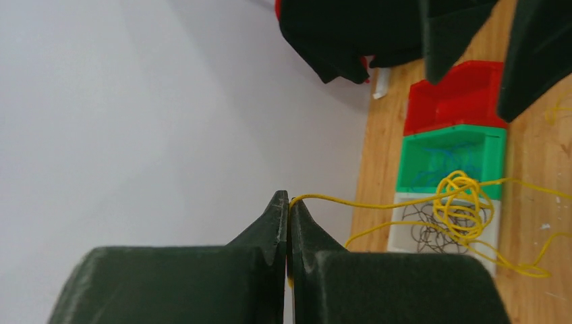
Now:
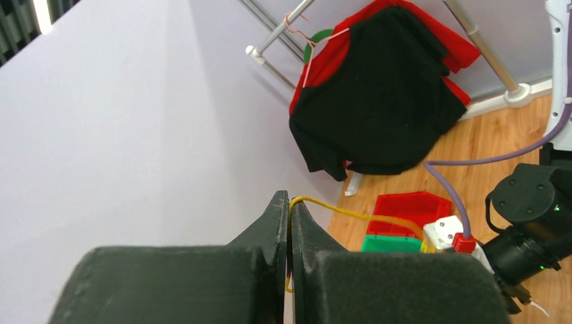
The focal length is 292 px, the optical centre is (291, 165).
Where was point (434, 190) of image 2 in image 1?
[483, 55]
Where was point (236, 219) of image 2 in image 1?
[256, 159]
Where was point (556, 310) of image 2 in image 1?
out of view
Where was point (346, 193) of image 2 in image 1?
[375, 96]
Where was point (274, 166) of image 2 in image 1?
[283, 89]
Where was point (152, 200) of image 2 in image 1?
[161, 163]
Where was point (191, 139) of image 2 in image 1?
[179, 86]
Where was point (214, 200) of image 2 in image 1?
[226, 145]
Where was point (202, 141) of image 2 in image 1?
[192, 85]
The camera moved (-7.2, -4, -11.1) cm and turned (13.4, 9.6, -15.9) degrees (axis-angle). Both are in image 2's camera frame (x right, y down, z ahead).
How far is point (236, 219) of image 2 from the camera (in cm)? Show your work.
In image 1: (256, 159)
Lens distortion: small
Corrected for the turn = (256, 159) rotated by (-13.4, -9.6, 15.9) degrees = (198, 211)
Parallax in x = 198 - 236 = -38 px
Pixels from centre = 198 - 291 = -93 px
Depth = (focal length * move right - pixels from centre * move ahead) / parallax = (292 * (-7.2) - (-93) * (-11.1)) / (-38) = (-2102.4 - 1032.3) / (-38) = -3134.7 / (-38) = 82.5 cm
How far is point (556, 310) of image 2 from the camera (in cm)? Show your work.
In image 1: out of view, so can't triangulate
Depth by eye ≈ 46.7 cm
